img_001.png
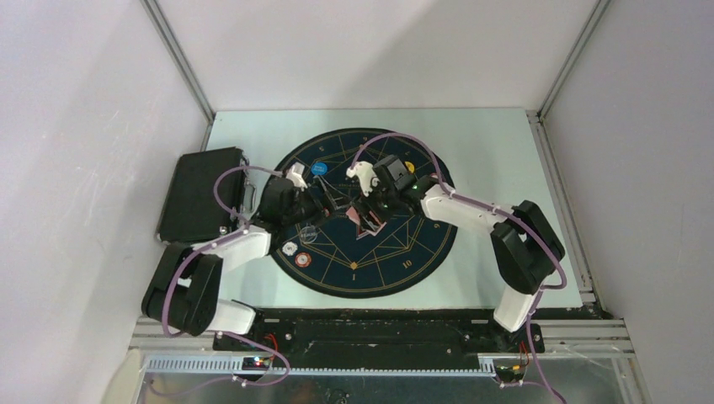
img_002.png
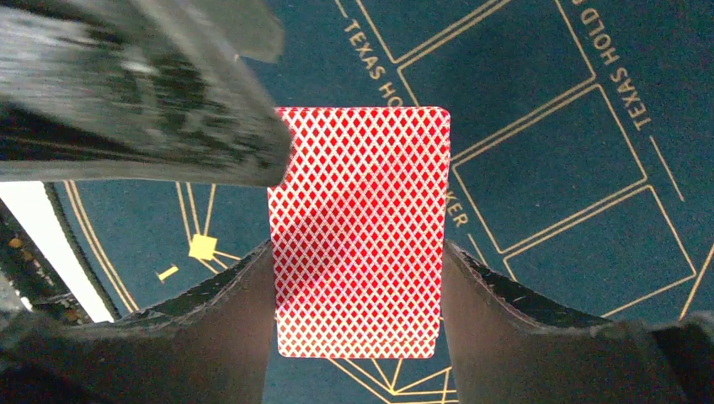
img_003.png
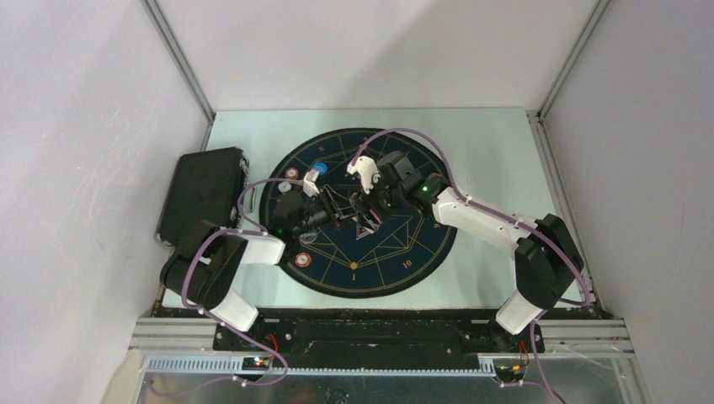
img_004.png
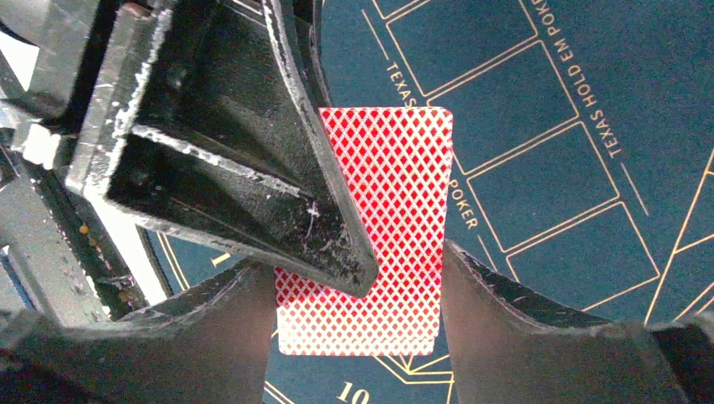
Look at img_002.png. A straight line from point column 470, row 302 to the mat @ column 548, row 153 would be 139 mm long.
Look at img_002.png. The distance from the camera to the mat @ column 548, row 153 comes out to 202 mm.
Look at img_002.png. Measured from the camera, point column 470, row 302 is 98 mm away.
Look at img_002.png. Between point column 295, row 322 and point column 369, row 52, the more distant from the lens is point column 369, row 52.
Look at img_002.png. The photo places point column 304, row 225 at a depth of 130 mm.
